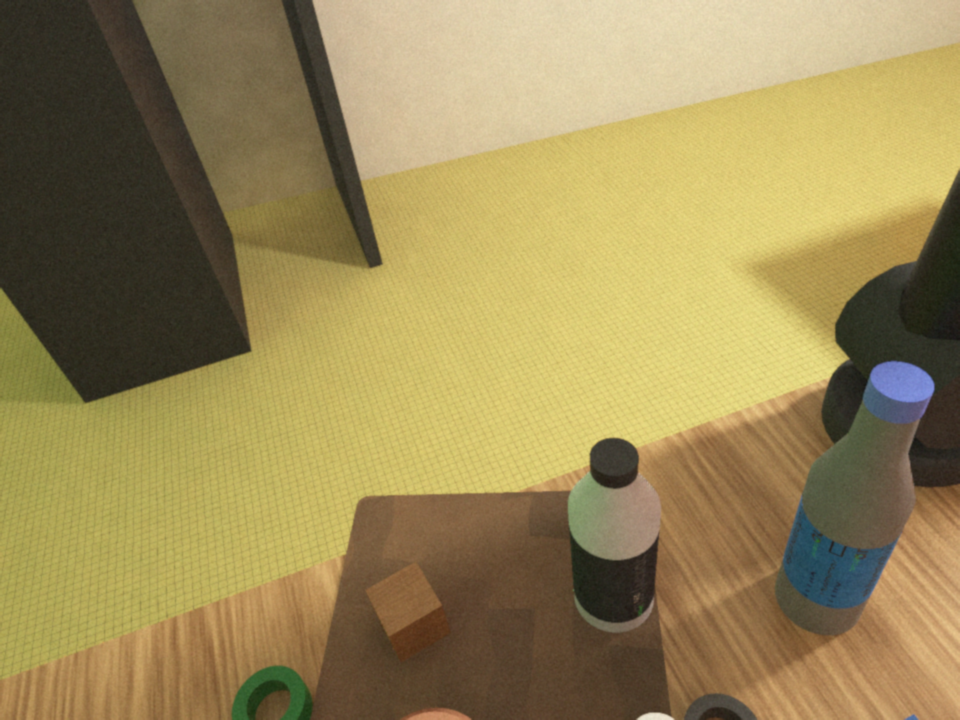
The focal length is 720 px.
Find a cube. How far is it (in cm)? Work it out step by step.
Location: (408, 611)
Edges: (389, 577), (427, 645)
Size in pixels = sqrt((427 - 389)^2 + (645 - 577)^2) = 78 px
True size: about 5.8 cm
Distance from the camera = focal length * true size / size in pixels = 720 * 5.8 / 78 = 53.5 cm
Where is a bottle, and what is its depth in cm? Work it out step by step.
Location: (614, 538)
Edges: (570, 534), (658, 534)
Size in pixels = 658 - 570 = 88 px
True size: about 5.7 cm
Distance from the camera = focal length * true size / size in pixels = 720 * 5.7 / 88 = 46.6 cm
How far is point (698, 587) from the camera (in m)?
0.56
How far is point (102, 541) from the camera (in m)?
1.60
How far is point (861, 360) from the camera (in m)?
0.60
